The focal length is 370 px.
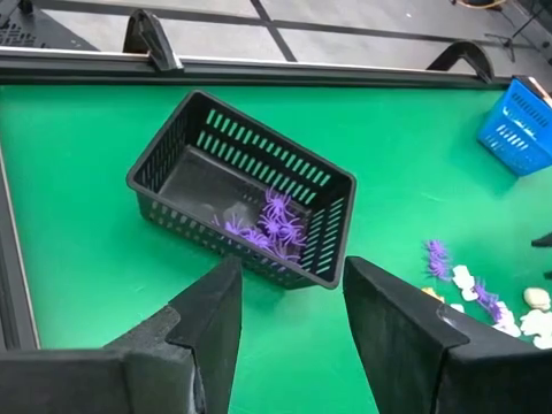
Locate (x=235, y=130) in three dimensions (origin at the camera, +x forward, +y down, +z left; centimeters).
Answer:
(30.2, -6.2, 3.4)

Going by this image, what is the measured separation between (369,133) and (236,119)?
9.03 inches

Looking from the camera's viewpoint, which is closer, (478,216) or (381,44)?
(478,216)

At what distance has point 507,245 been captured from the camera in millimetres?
472

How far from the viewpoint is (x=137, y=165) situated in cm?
22.9

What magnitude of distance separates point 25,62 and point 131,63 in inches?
3.22

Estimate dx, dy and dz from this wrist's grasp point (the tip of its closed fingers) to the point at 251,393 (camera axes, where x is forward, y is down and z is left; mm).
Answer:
(128, 101, 21)

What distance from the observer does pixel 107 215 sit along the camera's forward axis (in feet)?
0.839

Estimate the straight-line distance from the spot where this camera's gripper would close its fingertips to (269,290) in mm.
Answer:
181

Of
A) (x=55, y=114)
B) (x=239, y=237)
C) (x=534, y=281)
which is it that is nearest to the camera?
(x=239, y=237)

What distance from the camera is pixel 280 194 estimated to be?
33.1cm

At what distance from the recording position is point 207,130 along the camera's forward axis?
0.304m

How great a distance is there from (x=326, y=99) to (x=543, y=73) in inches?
191.79

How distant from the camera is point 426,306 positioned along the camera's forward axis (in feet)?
0.243

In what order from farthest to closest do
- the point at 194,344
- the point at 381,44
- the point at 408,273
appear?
1. the point at 381,44
2. the point at 408,273
3. the point at 194,344

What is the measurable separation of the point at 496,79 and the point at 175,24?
1498mm

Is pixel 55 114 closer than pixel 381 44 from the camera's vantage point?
Yes

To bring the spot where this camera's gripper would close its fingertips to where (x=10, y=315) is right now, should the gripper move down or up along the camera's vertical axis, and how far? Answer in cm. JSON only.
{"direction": "down", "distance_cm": 3.7}

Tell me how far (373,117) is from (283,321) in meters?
0.318

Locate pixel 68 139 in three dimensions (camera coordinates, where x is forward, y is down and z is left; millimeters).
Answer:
(272, -51, 156)

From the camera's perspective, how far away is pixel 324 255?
0.282 metres

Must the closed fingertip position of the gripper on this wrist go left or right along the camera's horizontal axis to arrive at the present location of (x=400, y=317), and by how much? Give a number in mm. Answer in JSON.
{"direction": "right", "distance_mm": 19}

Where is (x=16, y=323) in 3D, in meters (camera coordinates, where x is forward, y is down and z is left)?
(0.185, 0.061, 0.135)

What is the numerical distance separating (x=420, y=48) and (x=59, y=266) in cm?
327.5

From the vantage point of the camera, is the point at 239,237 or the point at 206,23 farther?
the point at 206,23

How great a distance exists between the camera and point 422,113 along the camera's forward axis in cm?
56.5

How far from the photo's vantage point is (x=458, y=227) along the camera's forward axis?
44.6 cm
